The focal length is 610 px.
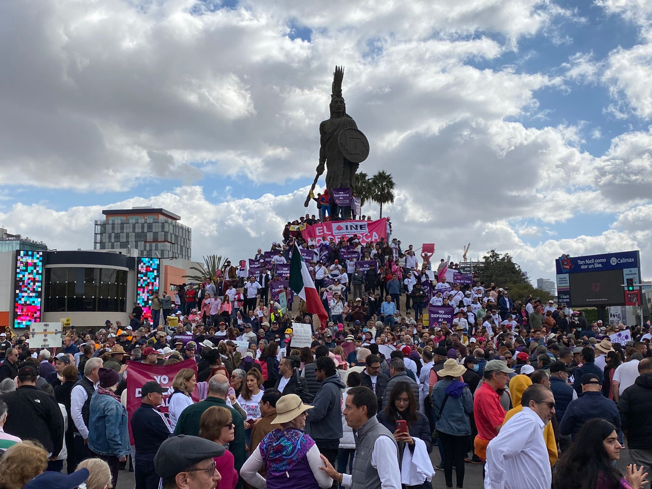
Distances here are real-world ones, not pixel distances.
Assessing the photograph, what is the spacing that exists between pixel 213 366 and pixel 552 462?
4761 mm

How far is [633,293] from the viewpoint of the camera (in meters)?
32.5

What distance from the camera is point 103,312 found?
52125 millimetres

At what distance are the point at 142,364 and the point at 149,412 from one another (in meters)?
2.55

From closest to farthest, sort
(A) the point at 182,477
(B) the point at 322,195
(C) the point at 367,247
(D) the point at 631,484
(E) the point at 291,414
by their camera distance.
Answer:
1. (A) the point at 182,477
2. (D) the point at 631,484
3. (E) the point at 291,414
4. (C) the point at 367,247
5. (B) the point at 322,195

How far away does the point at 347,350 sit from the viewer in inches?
555

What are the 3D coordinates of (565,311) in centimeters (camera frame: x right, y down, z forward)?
(985, 275, 2516)

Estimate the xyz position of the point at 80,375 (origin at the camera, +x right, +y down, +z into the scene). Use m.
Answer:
(-3.92, 2.09, 9.76)

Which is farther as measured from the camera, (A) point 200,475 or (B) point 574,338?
(B) point 574,338

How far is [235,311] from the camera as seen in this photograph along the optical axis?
25016mm

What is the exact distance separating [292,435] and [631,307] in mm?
58254

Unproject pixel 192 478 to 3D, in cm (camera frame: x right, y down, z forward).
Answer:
(-66, 117, 306)

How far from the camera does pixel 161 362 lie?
10.7 m

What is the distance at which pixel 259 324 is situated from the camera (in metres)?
22.2

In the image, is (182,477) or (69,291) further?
(69,291)

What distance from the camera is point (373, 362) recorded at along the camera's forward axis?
860 centimetres

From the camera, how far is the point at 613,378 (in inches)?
382

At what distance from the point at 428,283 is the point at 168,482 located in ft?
78.5

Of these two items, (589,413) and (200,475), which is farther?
(589,413)

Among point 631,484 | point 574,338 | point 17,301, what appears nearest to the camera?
point 631,484

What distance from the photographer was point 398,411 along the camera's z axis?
6.13 metres

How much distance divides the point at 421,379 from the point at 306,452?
6.27 metres

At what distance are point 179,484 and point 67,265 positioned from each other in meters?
52.3
